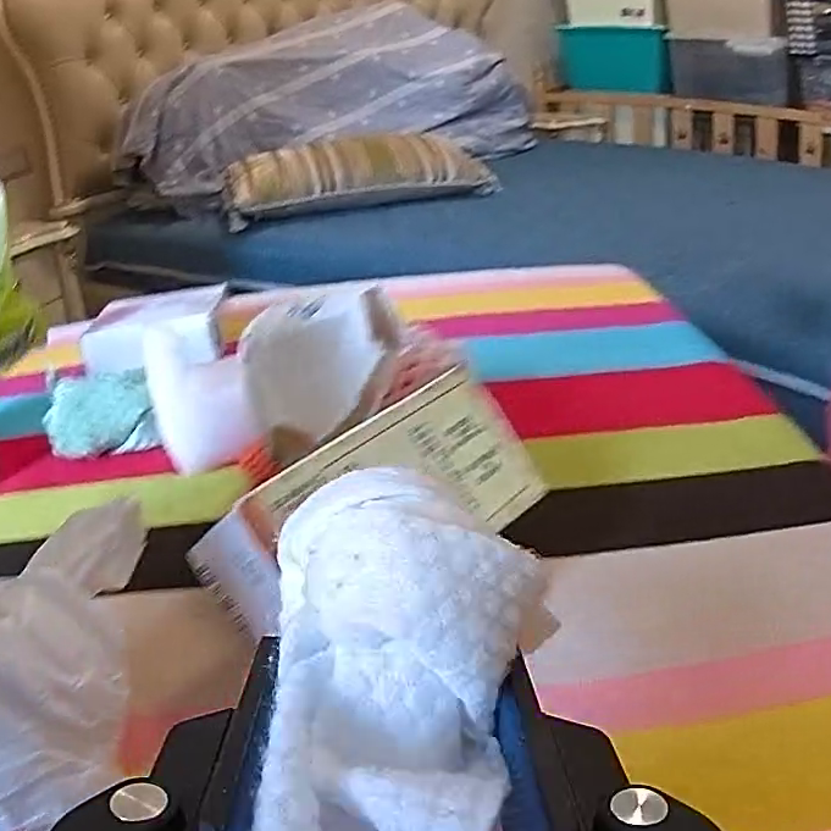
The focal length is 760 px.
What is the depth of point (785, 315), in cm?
82.5
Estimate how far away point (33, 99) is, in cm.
179.8
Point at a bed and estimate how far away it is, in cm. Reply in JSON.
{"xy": [624, 223], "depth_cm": 123.0}
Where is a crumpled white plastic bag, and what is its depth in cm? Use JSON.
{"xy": [14, 687], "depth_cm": 16.5}
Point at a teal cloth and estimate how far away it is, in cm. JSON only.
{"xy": [99, 419], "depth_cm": 36.3}
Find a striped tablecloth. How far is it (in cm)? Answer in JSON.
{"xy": [746, 712], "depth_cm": 19.5}
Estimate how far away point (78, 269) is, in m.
2.04
